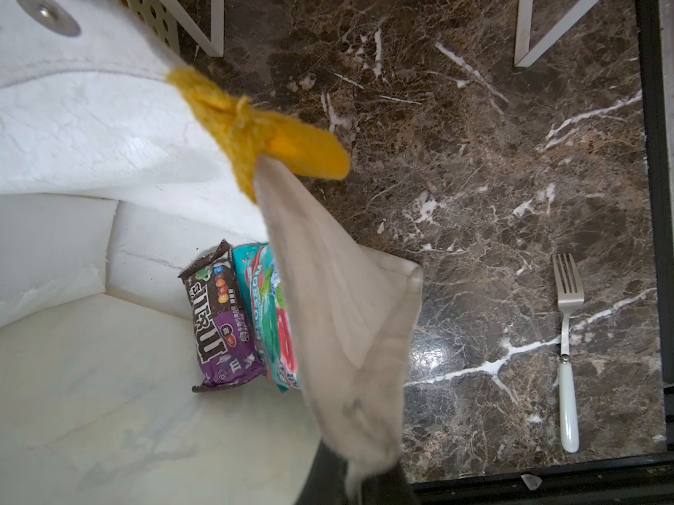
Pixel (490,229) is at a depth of 26 centimeters.
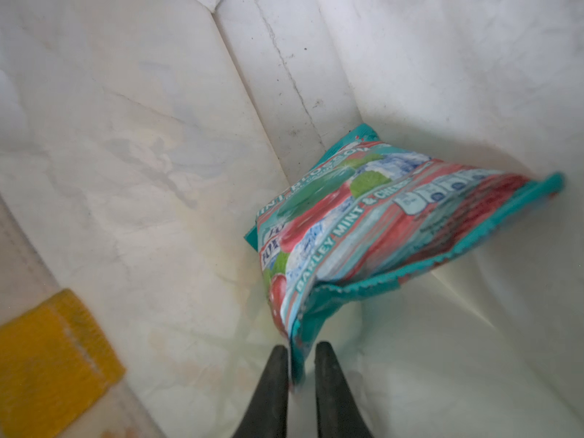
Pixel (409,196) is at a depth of 9 centimeters.
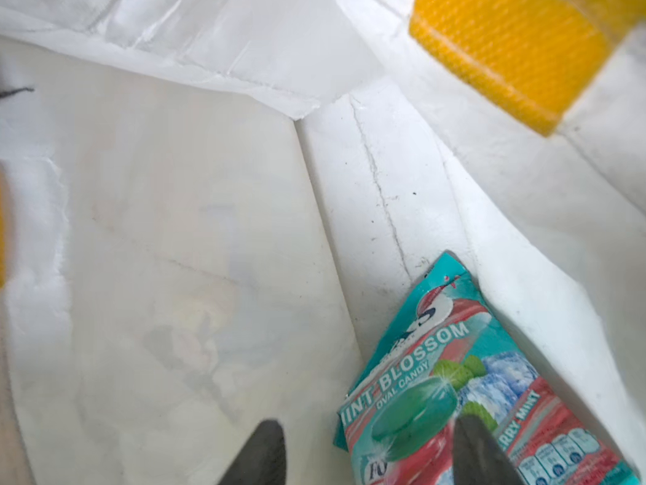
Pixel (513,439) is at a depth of 18 centimeters.
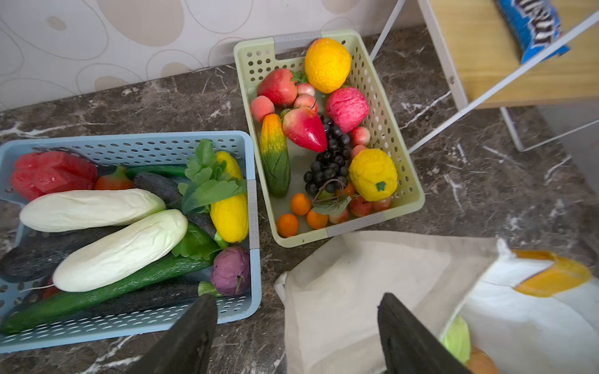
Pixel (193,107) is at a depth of 38 centimeters.
